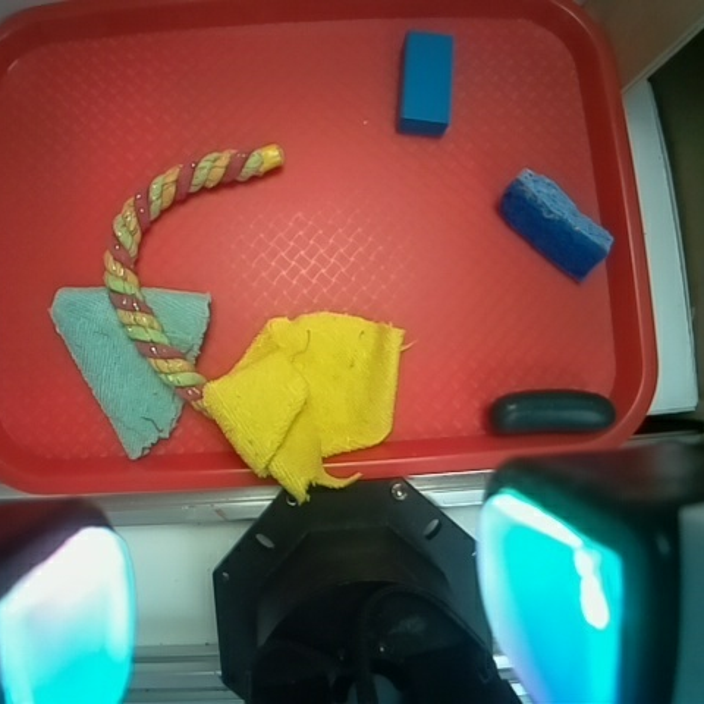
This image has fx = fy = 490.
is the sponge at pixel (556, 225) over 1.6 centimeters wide yes
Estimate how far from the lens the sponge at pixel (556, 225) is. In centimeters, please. 25.4
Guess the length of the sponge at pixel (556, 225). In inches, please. 2.5
